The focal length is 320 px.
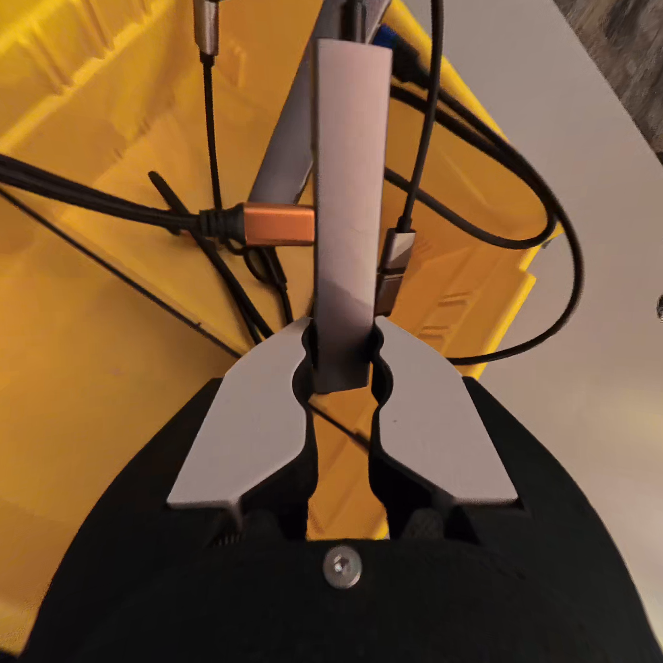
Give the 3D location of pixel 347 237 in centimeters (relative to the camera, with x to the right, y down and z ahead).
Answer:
(0.6, -3.0, 10.4)

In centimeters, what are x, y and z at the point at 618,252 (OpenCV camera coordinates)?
(29.0, -7.9, 31.4)

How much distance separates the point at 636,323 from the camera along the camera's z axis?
0.34m

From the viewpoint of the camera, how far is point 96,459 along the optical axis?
0.610 feet

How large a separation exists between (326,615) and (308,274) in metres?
0.19

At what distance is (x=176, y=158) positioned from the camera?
0.20m

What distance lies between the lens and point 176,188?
0.20m

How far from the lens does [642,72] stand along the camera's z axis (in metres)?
1.36

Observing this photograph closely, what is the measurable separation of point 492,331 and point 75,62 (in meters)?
0.21

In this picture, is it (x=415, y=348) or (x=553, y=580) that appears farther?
(x=415, y=348)

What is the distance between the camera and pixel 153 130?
196 millimetres

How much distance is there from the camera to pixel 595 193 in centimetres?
30.2

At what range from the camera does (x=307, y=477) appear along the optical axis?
73mm

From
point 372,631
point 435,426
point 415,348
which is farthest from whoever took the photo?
point 415,348

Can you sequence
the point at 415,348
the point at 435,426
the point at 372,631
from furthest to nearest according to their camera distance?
the point at 415,348 → the point at 435,426 → the point at 372,631

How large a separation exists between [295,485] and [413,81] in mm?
157

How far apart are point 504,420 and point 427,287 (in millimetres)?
142

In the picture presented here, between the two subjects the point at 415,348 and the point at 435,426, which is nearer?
the point at 435,426

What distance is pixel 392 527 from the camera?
5.21 inches

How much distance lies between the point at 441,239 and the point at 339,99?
0.14 metres

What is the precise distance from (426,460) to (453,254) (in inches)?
6.64

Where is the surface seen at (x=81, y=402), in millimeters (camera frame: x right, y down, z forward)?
(-136, 39, 184)
